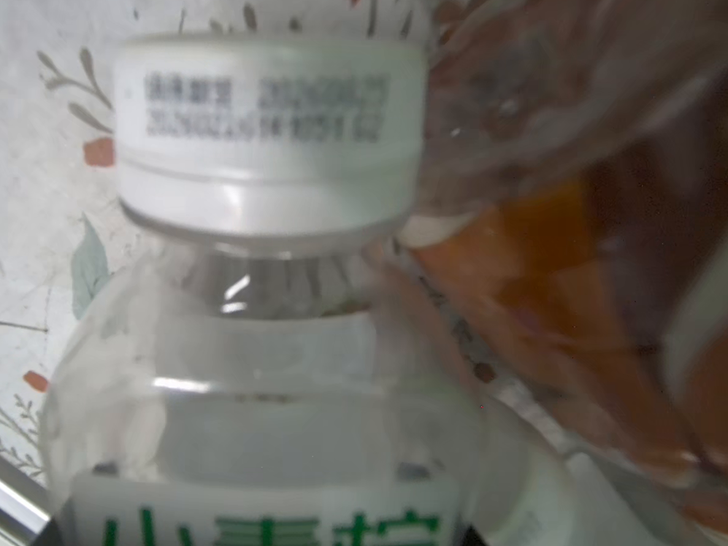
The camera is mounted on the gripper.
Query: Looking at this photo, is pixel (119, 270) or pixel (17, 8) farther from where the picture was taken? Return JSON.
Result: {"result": "pixel (119, 270)"}
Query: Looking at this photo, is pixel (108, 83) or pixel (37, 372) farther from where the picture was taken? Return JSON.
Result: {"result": "pixel (37, 372)"}
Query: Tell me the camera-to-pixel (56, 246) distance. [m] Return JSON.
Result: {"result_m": 0.095}
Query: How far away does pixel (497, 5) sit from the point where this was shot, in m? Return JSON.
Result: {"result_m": 0.102}
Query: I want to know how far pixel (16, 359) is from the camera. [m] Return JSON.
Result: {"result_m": 0.103}
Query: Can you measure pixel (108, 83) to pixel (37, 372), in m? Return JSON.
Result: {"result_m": 0.083}
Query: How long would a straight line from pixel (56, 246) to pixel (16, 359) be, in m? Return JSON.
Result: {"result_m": 0.038}
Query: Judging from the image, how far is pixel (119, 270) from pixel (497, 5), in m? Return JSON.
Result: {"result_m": 0.113}
